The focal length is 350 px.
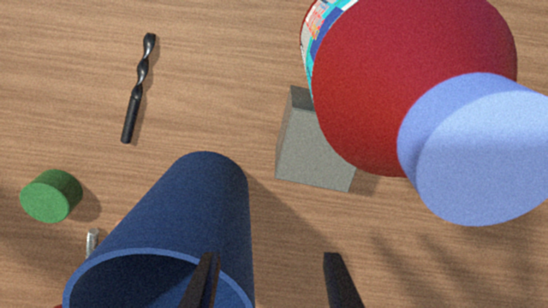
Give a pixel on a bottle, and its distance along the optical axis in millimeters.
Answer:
(454, 127), 66 millimeters

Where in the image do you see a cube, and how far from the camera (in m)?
(308, 148), 0.193 m

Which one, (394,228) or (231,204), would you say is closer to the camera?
(231,204)

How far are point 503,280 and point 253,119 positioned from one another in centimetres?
25.0

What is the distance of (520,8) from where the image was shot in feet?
0.654

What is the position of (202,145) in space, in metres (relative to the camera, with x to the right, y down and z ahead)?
(-0.049, -0.006, 0.242)

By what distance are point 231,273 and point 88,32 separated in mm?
166

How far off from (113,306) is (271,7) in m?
0.185

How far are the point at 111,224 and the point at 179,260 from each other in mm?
79

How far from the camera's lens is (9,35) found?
212 millimetres

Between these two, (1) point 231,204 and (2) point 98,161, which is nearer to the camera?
(1) point 231,204

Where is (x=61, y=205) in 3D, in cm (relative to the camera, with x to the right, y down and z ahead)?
(-14.7, 3.6, 24.2)

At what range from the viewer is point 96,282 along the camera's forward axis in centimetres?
17.5

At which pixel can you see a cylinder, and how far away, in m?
(51, 196), 0.239 m

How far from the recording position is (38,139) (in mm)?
243

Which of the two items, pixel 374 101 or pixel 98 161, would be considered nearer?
pixel 374 101

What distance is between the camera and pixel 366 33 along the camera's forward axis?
0.096m

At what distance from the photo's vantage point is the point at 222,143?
0.242 meters

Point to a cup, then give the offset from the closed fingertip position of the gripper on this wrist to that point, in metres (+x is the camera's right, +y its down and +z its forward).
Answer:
(175,228), offset (-0.042, 0.002, 0.052)

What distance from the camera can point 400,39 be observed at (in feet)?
0.293

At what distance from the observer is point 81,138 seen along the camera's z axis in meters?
0.242
